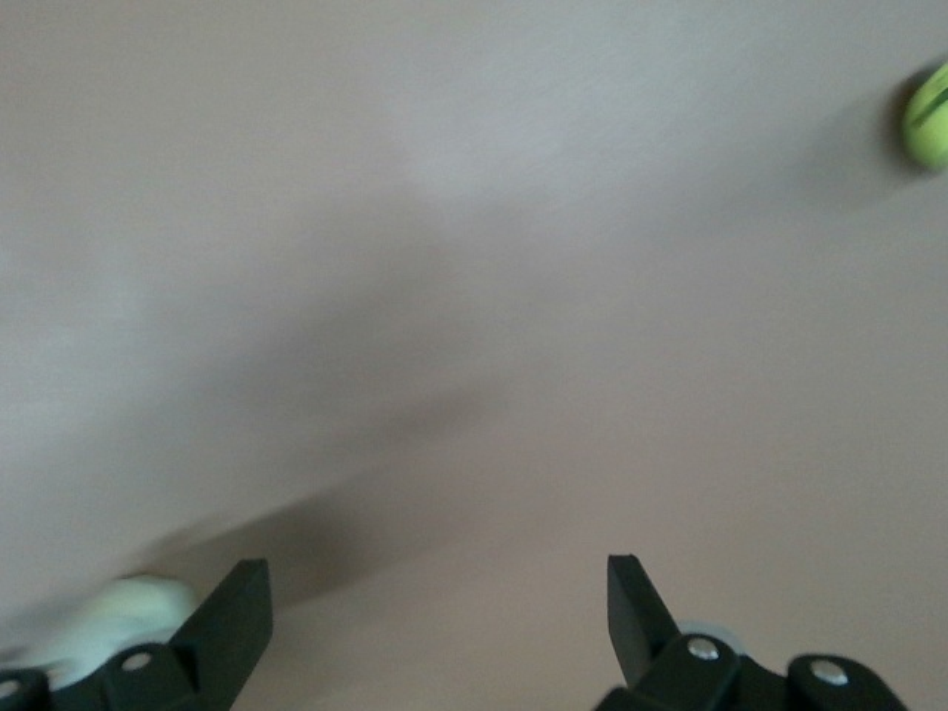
Horizontal and vertical move so the jaws point at the tennis ball? I need it in centimeters. -> 28.5 cm to the right, 16.5 cm up
fingertips to the tennis ball, forward component along the gripper's pointing direction only? I need it in centimeters. -> About 20.1 cm
